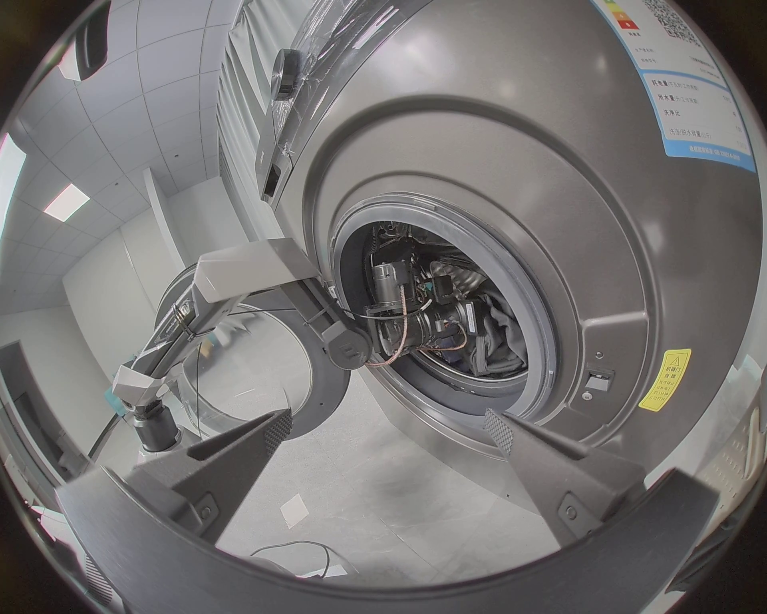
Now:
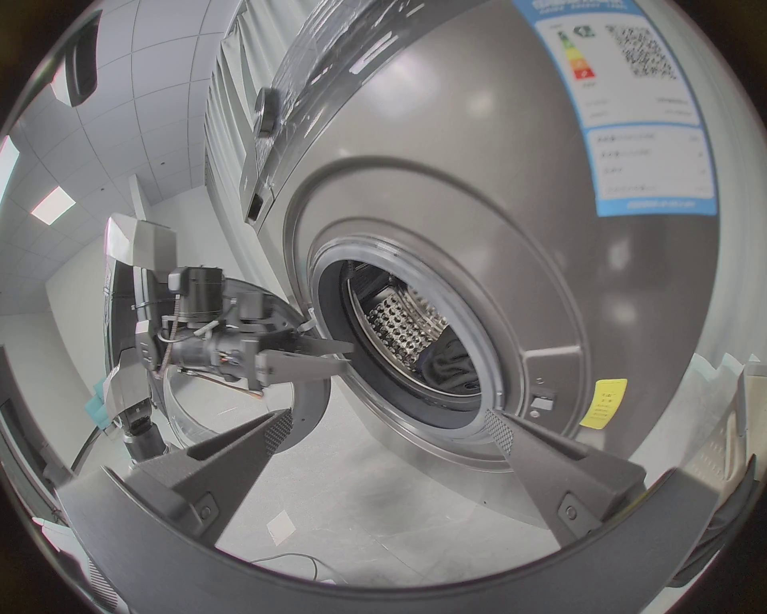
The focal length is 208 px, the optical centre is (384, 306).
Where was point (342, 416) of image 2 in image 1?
[361, 401]
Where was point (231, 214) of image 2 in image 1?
[247, 201]
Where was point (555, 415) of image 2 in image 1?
[611, 396]
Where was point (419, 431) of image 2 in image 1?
[443, 418]
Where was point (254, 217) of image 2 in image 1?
[271, 193]
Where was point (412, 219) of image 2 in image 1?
[456, 165]
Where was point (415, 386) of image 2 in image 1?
[441, 371]
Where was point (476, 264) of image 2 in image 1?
[532, 215]
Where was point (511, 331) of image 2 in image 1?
[570, 295]
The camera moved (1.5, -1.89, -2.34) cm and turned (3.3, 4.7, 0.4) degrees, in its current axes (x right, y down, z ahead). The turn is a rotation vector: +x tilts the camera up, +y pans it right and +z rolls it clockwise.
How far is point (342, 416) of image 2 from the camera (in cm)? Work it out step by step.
Match in image 1: (361, 401)
Lens distortion: too large to triangulate
Estimated depth: about 81.6 cm
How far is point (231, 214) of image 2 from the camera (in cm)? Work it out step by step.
Match in image 1: (247, 201)
Lens distortion: too large to triangulate
Estimated depth: about 181.7 cm
